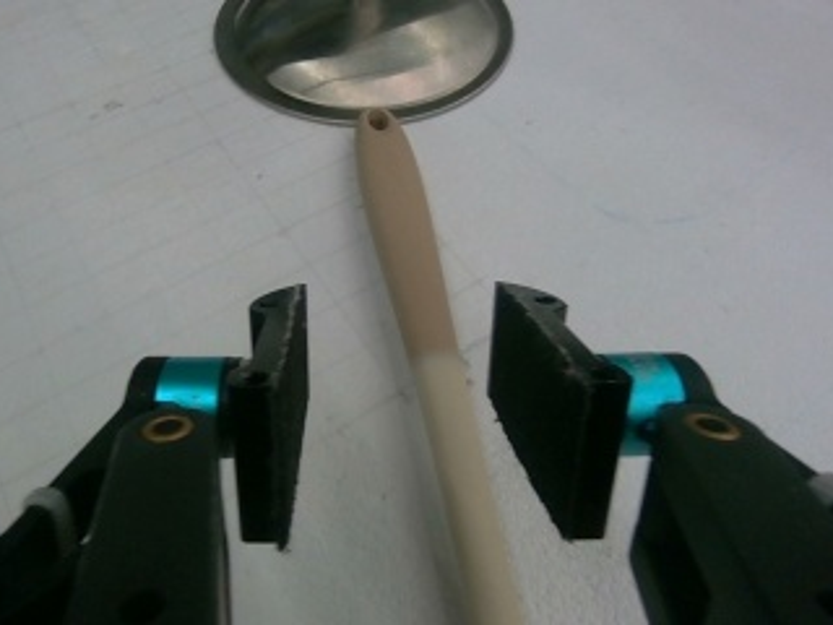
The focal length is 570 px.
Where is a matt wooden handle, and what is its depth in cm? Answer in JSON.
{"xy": [394, 201], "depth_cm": 21.0}
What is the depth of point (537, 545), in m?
0.159
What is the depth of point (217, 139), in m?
0.243
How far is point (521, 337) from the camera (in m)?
0.094
